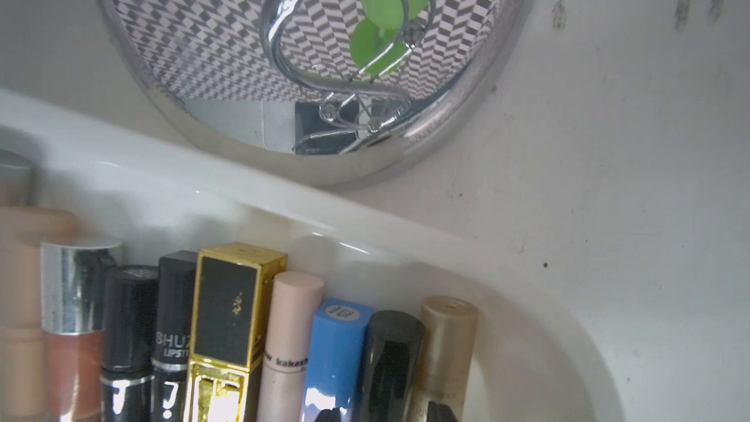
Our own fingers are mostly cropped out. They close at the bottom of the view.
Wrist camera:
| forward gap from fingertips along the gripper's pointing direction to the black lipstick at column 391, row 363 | 1.2 cm |
